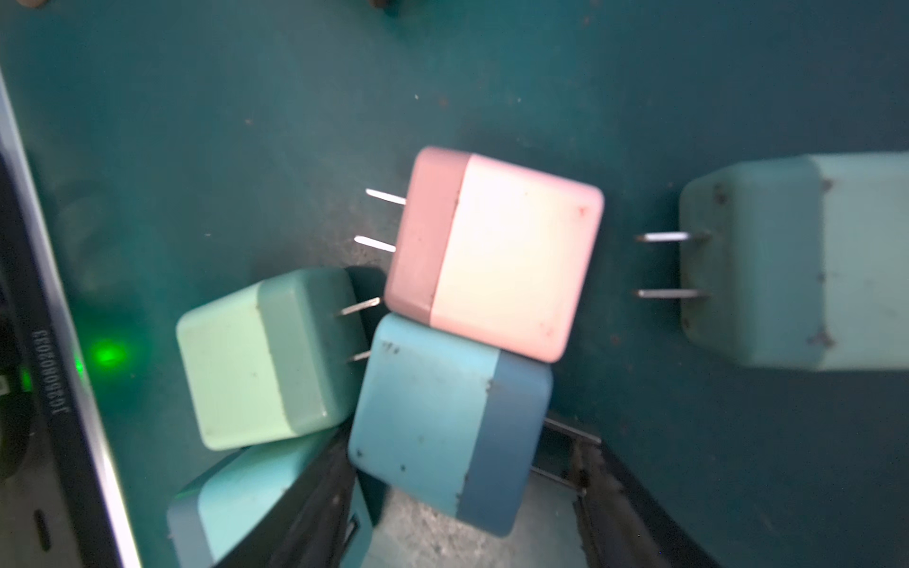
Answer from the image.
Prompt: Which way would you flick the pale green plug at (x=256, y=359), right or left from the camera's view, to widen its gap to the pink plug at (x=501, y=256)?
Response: left

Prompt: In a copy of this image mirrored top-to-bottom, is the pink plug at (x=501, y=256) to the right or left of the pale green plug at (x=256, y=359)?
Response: right

